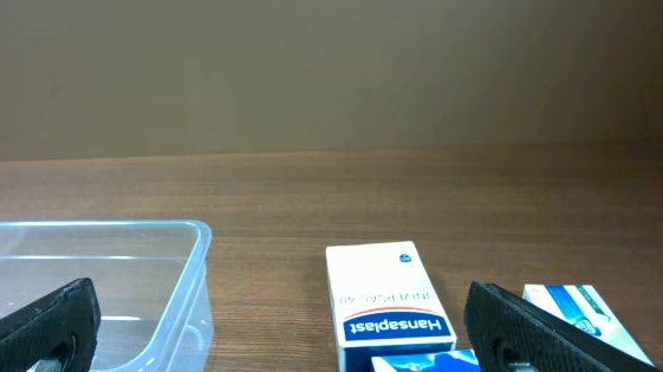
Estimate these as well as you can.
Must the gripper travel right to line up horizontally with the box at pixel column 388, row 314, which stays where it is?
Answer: yes
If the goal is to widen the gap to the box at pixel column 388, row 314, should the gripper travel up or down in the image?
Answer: up
